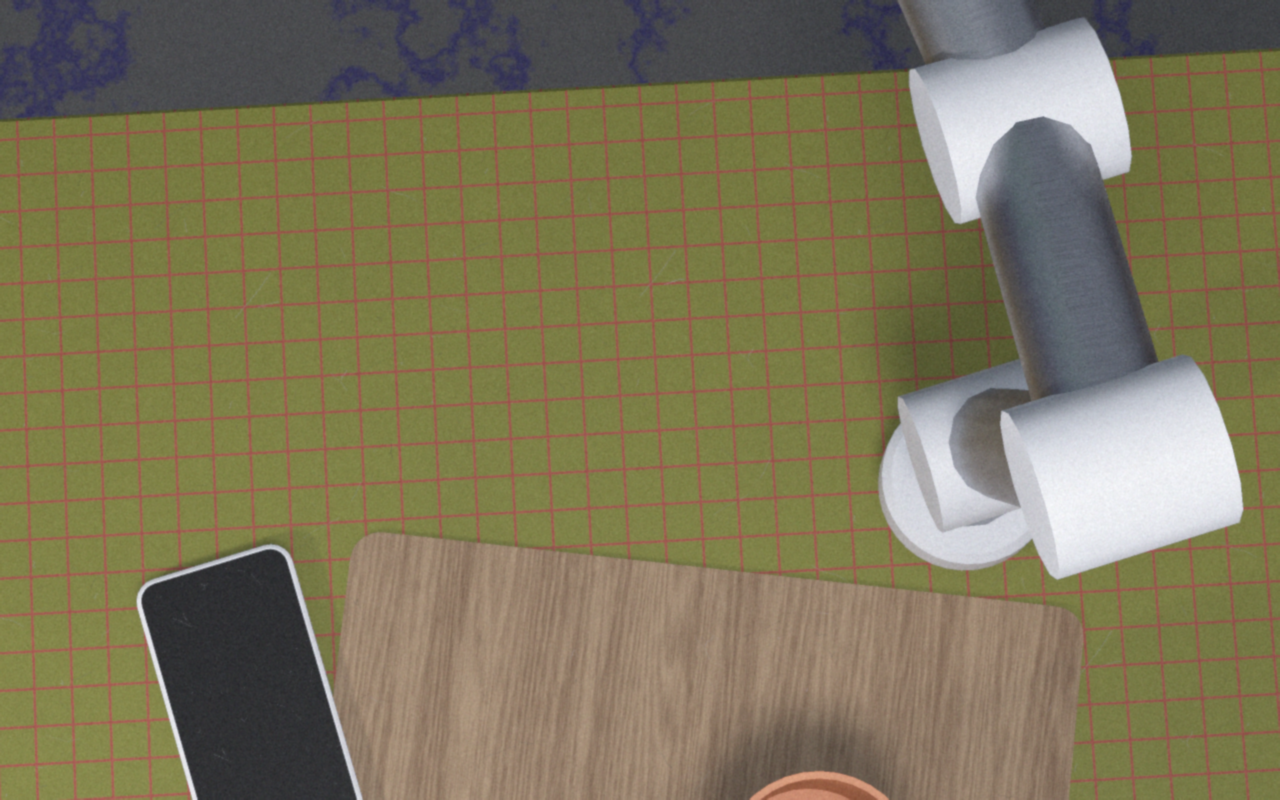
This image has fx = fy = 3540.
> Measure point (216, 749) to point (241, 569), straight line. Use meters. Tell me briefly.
~0.08 metres
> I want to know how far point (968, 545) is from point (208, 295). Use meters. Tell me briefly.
Best guess: 0.37 metres.
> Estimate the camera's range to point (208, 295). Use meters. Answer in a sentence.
Point (208, 295) sits about 1.65 metres away.
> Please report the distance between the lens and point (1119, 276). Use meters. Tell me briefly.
About 1.24 metres.
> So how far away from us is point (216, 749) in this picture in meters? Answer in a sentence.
It's about 1.61 metres away.
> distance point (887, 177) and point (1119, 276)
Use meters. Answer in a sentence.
I get 0.43 metres.
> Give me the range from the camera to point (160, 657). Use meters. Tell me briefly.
Somewhere near 1.61 metres.
